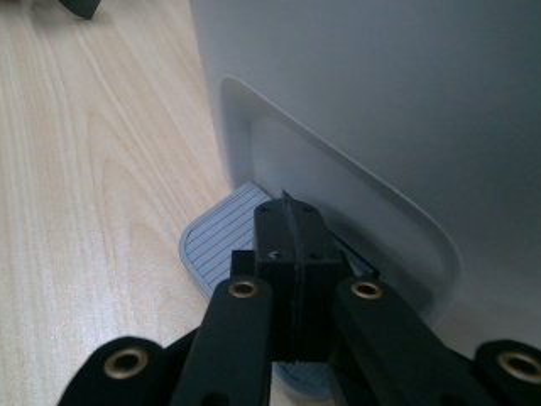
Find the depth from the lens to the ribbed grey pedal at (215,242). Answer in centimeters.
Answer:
Around 10.5 cm
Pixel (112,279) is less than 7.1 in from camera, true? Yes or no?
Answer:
Yes
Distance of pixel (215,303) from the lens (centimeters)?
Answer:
Around 6.4 cm
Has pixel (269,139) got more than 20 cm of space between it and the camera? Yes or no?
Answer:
No
